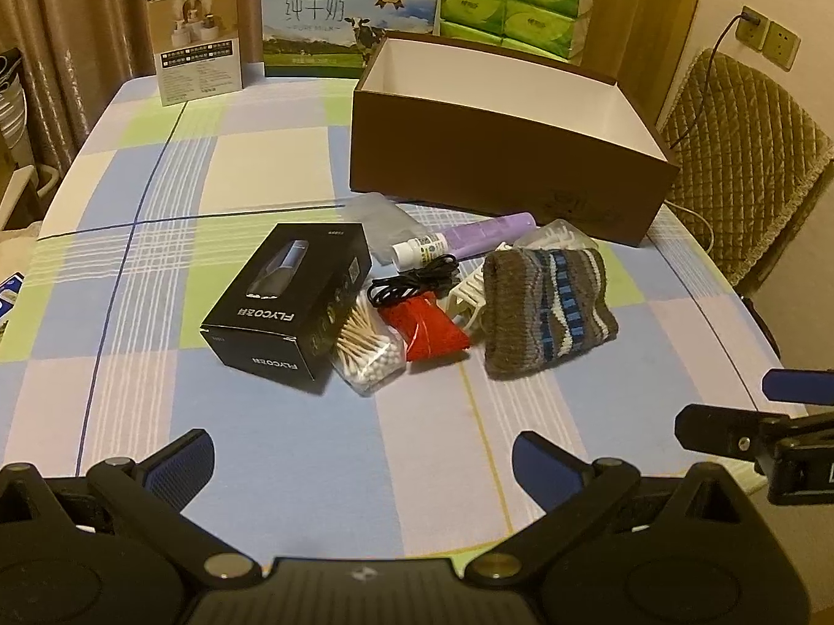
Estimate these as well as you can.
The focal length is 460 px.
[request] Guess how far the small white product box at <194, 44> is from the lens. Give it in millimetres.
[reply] 550 mm
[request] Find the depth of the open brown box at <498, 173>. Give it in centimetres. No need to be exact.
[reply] 43 cm
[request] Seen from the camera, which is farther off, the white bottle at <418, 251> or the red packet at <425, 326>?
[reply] the white bottle
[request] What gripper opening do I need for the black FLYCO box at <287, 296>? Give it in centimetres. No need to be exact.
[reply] 9 cm
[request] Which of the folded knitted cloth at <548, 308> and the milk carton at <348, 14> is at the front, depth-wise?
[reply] the folded knitted cloth
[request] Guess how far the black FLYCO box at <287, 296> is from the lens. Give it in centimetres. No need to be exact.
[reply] 31 cm
